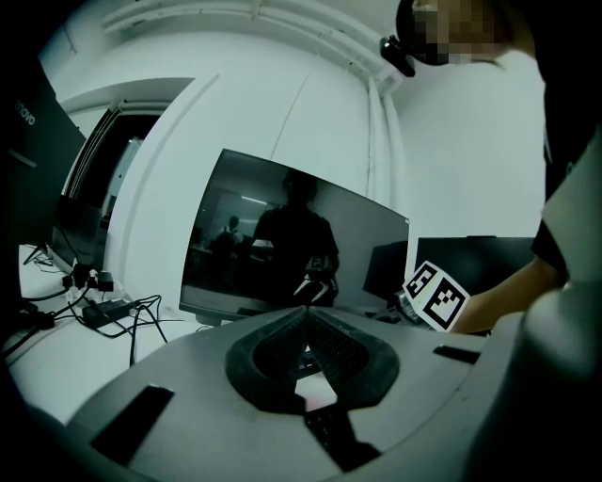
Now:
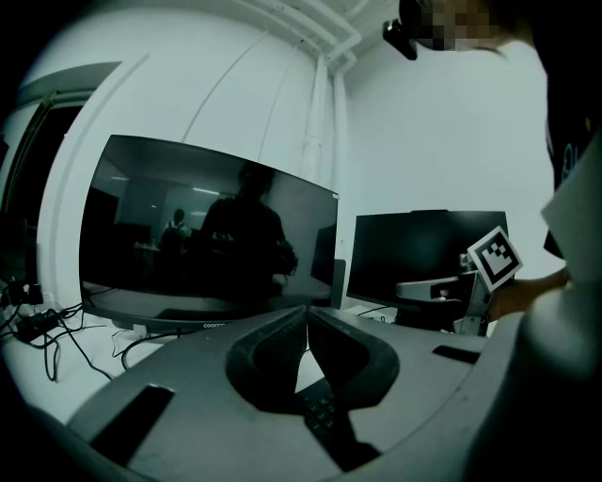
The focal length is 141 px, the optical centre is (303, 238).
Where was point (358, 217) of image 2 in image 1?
[420, 239]
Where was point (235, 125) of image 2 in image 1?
[311, 148]
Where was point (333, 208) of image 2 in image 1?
[400, 230]
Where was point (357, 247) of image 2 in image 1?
[418, 267]
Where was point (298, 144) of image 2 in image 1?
[362, 167]
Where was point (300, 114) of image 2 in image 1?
[361, 137]
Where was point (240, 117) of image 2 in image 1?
[314, 140]
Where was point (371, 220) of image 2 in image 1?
[429, 243]
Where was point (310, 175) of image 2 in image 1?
[376, 198]
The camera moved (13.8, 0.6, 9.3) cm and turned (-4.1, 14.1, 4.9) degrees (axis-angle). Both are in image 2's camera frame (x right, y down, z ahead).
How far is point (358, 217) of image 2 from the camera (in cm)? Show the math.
Same point in image 1: (420, 239)
Lens distortion: too large to triangulate
Depth by eye ~ 55.1 cm
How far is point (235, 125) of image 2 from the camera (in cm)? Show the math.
Same point in image 1: (311, 148)
Lens distortion: too large to triangulate
Depth by eye ~ 46.6 cm
